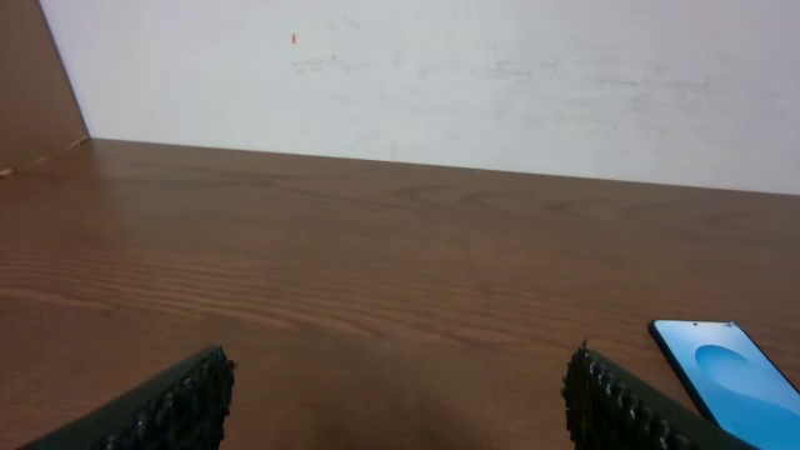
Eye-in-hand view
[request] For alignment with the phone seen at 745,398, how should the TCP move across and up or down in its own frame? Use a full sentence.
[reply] The in-plane displacement between the gripper axis and the phone seen at 745,398 amounts to 9.4 in right and 6.3 in down.
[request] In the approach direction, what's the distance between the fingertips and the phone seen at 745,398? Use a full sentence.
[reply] The forward distance from the fingertips along the tool axis to the phone seen at 745,398 is 5.1 in.
